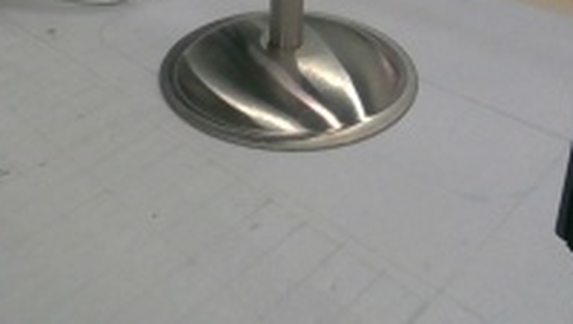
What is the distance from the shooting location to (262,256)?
10.26 inches

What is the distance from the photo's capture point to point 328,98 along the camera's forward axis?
336 mm

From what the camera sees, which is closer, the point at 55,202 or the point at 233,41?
the point at 55,202

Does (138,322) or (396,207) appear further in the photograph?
(396,207)

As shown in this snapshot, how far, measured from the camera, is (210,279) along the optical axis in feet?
0.82

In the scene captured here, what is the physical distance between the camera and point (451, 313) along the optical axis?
0.24 metres

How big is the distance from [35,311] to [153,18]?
24.2 centimetres

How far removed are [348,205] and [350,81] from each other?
0.09 m

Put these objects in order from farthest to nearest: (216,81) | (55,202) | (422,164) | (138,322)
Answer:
1. (216,81)
2. (422,164)
3. (55,202)
4. (138,322)

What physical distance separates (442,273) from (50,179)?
0.18m

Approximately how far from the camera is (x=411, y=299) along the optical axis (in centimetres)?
24.8

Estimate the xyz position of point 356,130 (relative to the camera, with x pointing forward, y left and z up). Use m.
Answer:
(0.322, -0.034, 0.016)

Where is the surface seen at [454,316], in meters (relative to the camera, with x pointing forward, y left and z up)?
(0.244, -0.059, -0.055)

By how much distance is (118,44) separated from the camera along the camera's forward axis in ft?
1.28

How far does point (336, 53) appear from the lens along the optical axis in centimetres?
36.6

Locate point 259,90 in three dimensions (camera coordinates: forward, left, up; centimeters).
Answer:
(34.0, 1.5, 3.9)

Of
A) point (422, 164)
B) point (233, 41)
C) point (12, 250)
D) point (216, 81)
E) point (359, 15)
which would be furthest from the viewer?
point (359, 15)

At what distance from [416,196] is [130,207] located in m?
0.13

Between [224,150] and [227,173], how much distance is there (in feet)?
0.06

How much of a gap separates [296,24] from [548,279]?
17.8 centimetres

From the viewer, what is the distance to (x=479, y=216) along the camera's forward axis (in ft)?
0.93

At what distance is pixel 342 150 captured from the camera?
314 mm
